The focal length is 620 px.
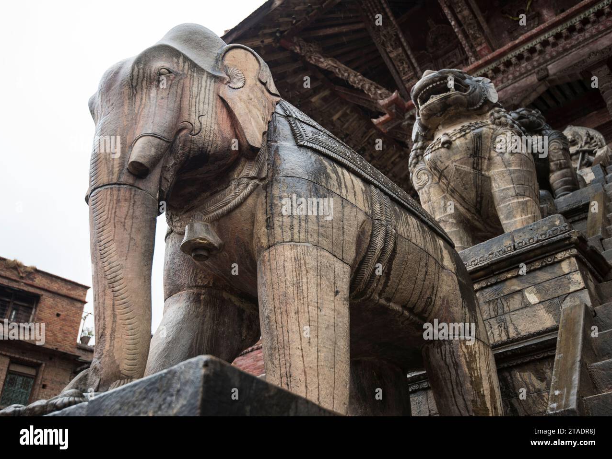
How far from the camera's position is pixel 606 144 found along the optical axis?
400 inches

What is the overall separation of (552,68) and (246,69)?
8.64 metres

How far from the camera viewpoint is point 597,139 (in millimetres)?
9490

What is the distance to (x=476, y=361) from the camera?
281 cm

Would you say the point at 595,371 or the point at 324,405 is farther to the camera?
the point at 595,371

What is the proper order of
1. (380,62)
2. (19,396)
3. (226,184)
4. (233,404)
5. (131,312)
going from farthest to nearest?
(19,396) → (380,62) → (226,184) → (131,312) → (233,404)

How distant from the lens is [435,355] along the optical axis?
2.81 m

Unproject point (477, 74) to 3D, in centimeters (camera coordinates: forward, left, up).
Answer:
(1063, -296, 267)

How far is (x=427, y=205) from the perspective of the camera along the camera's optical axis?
5.38m

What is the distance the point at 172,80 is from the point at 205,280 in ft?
2.74

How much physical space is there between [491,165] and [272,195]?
10.2 feet

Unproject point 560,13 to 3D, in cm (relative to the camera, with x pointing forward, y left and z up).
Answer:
(1086, -448, 380)

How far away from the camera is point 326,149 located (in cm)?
265

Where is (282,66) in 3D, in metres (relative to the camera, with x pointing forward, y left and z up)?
(12.12, 0.47, 3.20)

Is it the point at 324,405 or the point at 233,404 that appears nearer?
the point at 233,404

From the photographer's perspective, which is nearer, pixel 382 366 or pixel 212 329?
pixel 212 329

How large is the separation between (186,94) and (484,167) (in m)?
3.25

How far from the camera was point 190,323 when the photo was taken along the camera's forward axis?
8.45 ft

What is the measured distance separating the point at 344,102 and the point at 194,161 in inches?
424

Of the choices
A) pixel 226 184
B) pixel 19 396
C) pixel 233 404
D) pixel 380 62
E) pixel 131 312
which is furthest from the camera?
pixel 19 396

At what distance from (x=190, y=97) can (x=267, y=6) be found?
28.8 feet

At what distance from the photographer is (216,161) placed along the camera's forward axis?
242cm

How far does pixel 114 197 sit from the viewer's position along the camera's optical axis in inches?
87.4
